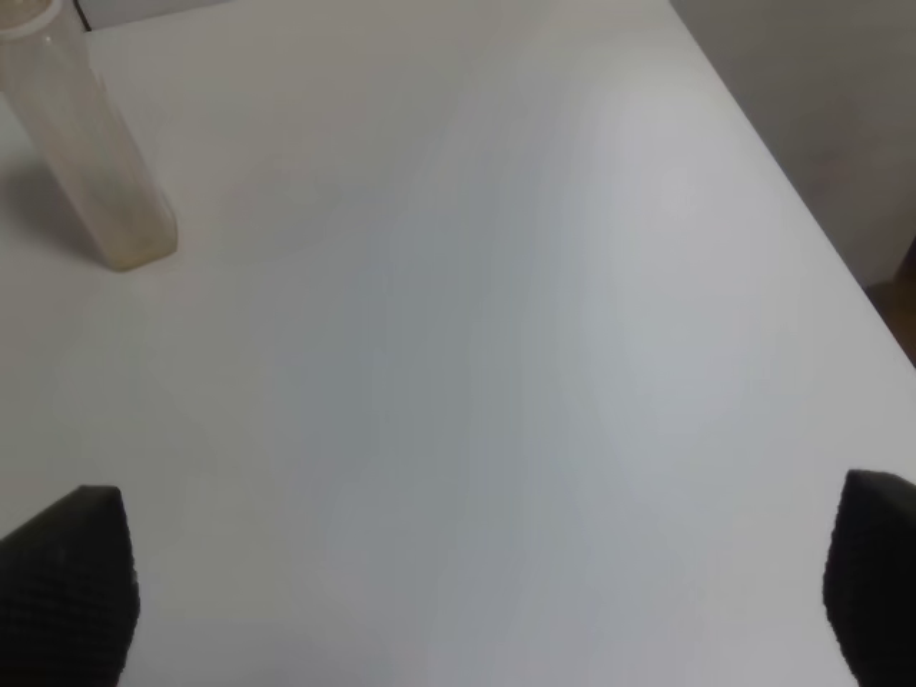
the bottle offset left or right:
188 mm to the left.
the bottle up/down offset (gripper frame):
29 mm up.
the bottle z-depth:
403 mm.
